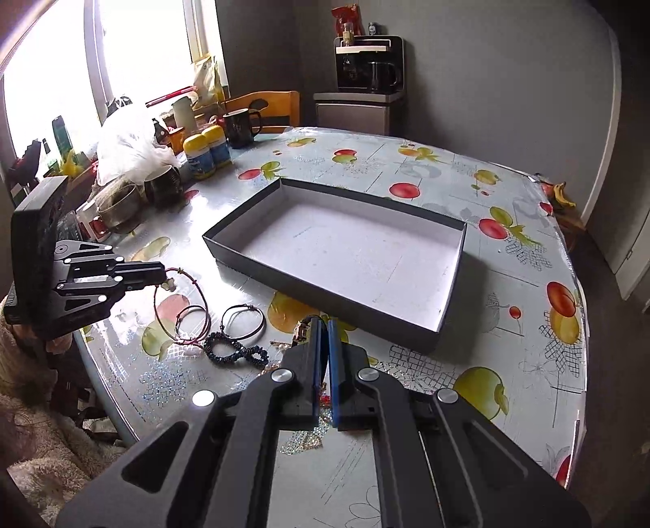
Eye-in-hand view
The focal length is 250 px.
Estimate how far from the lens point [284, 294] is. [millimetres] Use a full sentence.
Along the camera's viewing axis, point [284, 294] is 272 millimetres out.
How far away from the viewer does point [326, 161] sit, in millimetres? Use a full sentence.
The distance from the camera to point [326, 161] is 522 millimetres.
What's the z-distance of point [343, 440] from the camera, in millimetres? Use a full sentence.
The estimated depth of point [343, 440] from the camera is 162 millimetres.
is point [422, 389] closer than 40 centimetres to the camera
yes
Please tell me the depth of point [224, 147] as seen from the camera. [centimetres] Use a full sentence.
The camera is separated from point [224, 147] by 55.9 centimetres.
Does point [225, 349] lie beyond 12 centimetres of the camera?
yes
